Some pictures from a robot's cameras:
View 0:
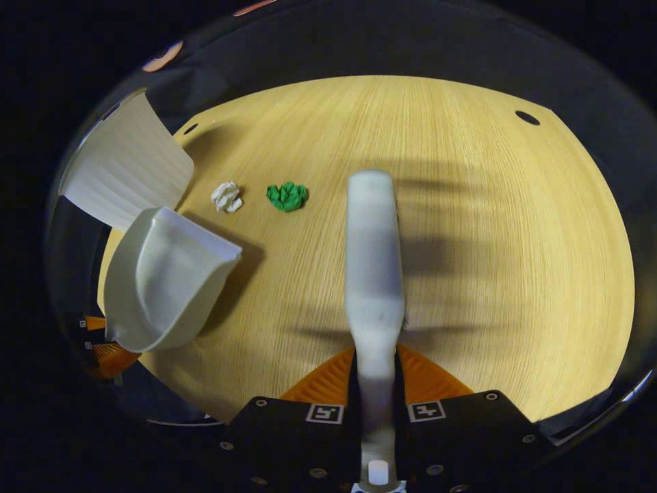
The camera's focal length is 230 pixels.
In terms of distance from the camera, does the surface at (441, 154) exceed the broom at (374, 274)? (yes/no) Yes
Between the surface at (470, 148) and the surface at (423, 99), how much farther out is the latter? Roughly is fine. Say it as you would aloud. Five centimetres
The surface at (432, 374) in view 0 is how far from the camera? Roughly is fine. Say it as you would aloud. Nine centimetres
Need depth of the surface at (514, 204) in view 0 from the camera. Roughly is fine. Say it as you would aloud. Seventeen centimetres
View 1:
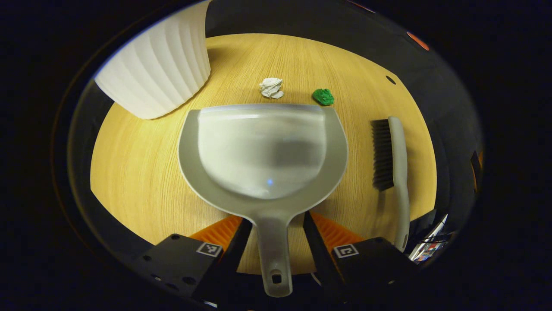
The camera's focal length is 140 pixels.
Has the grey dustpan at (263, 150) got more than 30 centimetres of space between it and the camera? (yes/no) No
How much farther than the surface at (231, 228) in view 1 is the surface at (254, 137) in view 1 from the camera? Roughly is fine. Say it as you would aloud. Seven centimetres
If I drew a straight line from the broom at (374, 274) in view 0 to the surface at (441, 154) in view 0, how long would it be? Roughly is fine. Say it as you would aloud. Nineteen centimetres
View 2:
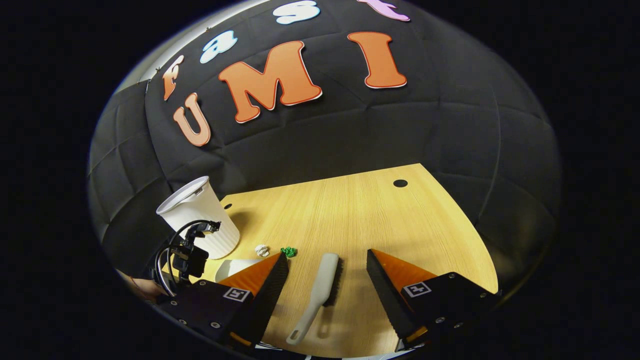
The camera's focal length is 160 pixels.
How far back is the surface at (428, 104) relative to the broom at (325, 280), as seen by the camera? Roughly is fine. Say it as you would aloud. Sixteen centimetres
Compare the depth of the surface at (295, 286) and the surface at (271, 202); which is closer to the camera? The surface at (295, 286)
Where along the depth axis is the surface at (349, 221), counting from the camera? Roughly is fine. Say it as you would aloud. Forty-five centimetres
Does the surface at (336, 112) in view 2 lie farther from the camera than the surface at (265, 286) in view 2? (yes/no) Yes
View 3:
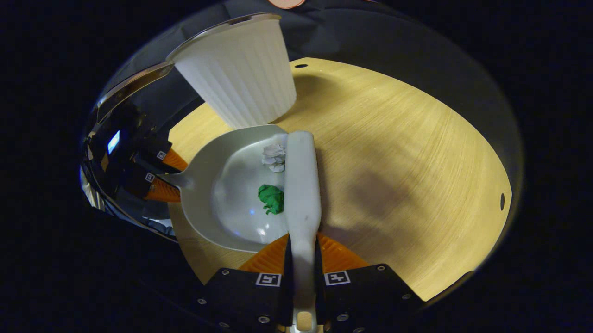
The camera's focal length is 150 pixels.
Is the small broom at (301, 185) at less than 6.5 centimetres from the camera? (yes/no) No
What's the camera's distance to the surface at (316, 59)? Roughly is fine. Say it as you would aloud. Forty-two centimetres
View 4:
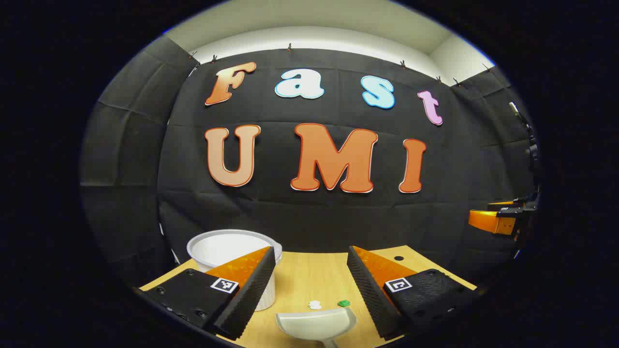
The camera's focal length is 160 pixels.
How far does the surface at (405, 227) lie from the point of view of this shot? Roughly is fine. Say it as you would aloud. Fifty-nine centimetres
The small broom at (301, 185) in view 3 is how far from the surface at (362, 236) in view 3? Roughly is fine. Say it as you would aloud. Eleven centimetres
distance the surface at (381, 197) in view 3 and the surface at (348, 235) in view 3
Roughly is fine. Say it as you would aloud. Seven centimetres
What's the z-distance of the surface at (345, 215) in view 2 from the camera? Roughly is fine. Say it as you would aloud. Forty-seven centimetres
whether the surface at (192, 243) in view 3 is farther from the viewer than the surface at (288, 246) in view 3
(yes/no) Yes
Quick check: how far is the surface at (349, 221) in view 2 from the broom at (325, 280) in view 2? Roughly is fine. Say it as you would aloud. Twenty-three centimetres
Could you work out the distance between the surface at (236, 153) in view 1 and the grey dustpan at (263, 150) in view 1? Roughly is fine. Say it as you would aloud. Three centimetres
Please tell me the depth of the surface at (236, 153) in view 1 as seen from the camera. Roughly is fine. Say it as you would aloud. Seventeen centimetres
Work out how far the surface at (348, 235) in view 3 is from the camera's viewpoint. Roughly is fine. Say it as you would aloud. Sixteen centimetres
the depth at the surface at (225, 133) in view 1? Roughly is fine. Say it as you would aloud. Seventeen centimetres
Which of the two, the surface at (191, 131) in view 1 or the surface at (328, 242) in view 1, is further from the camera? The surface at (191, 131) in view 1
